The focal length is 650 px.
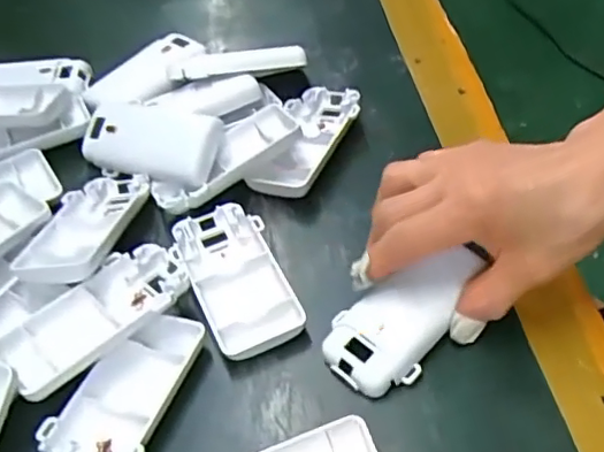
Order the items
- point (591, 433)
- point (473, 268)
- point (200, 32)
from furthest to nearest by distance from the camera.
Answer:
1. point (200, 32)
2. point (473, 268)
3. point (591, 433)

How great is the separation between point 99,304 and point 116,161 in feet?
0.376

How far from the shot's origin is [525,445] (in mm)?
287

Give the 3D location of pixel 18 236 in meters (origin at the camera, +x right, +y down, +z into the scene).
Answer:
(-0.154, 0.006, 0.372)

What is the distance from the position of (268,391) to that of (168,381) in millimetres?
48

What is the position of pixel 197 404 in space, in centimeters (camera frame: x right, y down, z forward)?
(-5.1, 8.8, 31.9)

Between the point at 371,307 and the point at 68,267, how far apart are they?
15.3 centimetres

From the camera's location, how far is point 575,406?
0.293 metres

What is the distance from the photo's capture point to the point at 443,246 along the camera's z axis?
29.5 centimetres

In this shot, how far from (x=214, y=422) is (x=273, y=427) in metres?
0.029

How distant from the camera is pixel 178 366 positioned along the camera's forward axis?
0.316 meters

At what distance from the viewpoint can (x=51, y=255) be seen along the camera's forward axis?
0.353 meters

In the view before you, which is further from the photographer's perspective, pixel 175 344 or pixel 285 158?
pixel 285 158

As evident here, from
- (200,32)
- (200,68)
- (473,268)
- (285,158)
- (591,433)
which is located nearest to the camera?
(591,433)

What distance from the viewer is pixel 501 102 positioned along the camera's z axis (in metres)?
1.721

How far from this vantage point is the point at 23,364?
320 mm

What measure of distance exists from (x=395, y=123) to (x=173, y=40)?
0.601ft

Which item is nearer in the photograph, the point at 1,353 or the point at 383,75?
the point at 1,353

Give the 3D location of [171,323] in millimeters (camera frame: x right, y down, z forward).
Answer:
(-65, 50, 333)

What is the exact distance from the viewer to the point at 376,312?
12.56 inches

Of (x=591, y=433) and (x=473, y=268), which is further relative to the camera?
(x=473, y=268)

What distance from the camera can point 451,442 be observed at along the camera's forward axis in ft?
0.957

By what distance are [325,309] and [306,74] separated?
0.658 feet
